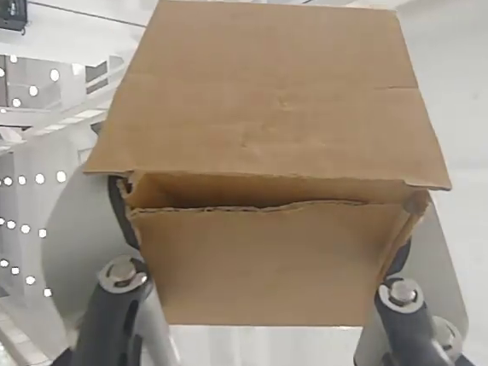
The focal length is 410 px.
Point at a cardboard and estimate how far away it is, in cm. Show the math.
Pixel: (272, 142)
Edge pixels: (88, 159), (446, 170)
Apparent span = sqrt((446 - 88)^2 + (170 - 159)^2) = 358 px
Physical span ≈ 8.6 cm
Distance from the camera = focal length * physical span / apparent span = 410 * 8.6 / 358 = 9.8 cm
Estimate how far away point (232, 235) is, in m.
0.110
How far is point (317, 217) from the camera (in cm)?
10.5
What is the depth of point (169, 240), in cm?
11.0
